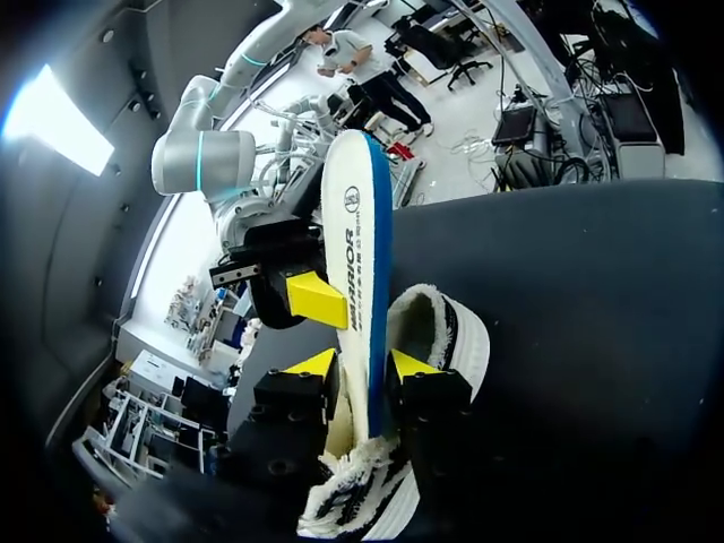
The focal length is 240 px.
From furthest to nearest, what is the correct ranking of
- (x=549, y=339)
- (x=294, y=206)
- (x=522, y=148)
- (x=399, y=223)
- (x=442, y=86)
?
1. (x=442, y=86)
2. (x=294, y=206)
3. (x=522, y=148)
4. (x=399, y=223)
5. (x=549, y=339)

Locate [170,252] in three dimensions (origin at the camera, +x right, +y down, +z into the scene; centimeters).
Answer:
(-373.5, -26.8, 348.6)

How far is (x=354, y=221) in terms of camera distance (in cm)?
10.5

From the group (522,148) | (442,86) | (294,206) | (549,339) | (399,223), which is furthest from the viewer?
(442,86)

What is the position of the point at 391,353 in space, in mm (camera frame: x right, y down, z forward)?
(14, 44, 115)

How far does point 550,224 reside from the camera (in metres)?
0.139

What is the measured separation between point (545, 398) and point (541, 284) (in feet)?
0.249

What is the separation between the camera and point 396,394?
85 millimetres

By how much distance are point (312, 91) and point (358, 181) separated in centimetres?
586.9

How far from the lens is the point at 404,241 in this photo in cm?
28.0

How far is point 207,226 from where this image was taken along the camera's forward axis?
3.851 meters

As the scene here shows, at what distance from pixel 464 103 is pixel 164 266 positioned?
5.410 metres

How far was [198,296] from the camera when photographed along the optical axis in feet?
12.765

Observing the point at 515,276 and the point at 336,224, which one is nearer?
the point at 336,224

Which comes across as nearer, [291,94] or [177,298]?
[177,298]

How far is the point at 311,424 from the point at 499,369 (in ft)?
0.408

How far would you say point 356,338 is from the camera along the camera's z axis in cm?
11.5

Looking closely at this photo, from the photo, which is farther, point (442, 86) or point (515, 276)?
point (442, 86)

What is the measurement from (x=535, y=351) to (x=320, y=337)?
278mm

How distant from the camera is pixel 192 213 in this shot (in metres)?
3.645

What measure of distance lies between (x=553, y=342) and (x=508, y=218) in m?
0.110

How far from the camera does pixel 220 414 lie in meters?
2.199

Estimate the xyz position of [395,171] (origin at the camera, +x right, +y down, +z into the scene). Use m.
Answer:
(0.241, -0.743, 1.752)
